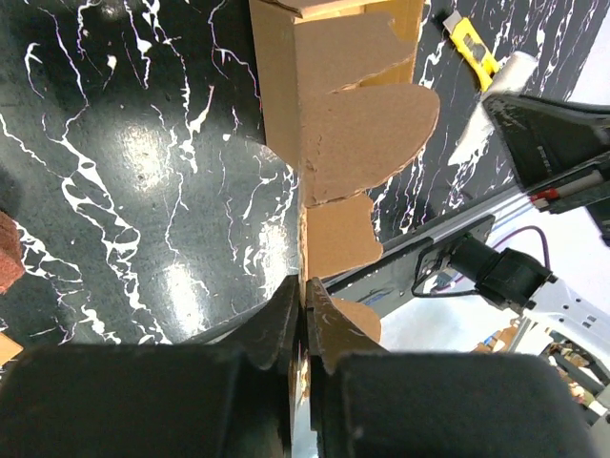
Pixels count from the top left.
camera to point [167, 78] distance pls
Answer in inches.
About 9.4 inches from the camera.
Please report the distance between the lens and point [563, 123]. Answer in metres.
About 0.256 metres from the camera.
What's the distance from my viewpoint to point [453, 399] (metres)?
Looks like 0.031 metres.
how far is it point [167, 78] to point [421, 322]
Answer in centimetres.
Best guess: 63.7 centimetres.
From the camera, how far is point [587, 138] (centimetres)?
Depth: 24.7 centimetres.
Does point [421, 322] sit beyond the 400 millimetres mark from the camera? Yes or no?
Yes.
